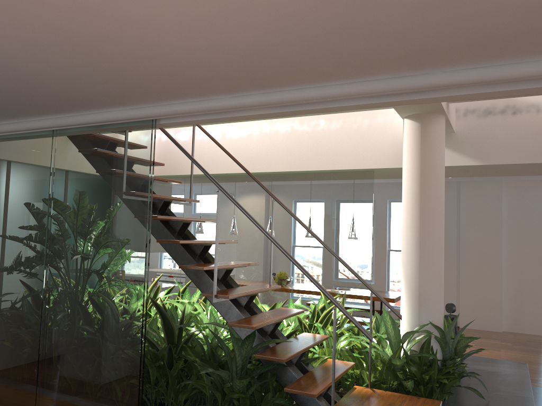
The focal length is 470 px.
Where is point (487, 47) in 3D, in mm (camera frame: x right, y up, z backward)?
(861, 617, -1865)

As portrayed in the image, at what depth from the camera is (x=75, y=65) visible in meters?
2.23

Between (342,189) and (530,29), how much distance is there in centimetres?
332

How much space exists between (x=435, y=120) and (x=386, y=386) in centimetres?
204

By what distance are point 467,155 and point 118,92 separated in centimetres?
315

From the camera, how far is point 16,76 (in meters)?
2.41

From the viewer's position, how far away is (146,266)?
2.97 meters

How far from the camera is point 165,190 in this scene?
19.8ft

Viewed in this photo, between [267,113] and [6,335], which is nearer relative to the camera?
[267,113]

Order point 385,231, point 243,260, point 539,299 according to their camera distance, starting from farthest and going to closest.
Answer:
point 385,231
point 539,299
point 243,260

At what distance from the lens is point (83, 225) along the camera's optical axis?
126 inches

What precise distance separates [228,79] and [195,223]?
11.9 feet

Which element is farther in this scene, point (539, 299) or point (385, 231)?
point (385, 231)

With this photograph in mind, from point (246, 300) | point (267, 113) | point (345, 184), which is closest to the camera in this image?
point (267, 113)

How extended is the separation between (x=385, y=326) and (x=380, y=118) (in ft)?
6.99

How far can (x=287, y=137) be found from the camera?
5.15 metres

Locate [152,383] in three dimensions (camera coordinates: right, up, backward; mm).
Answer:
(-818, -1241, -3232)

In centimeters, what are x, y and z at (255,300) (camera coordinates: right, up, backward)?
(-16, -102, -489)

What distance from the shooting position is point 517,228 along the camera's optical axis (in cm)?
828

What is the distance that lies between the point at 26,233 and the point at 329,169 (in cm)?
287

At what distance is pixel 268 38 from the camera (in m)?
1.85

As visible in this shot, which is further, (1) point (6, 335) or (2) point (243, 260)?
(2) point (243, 260)

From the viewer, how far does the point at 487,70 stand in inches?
80.0
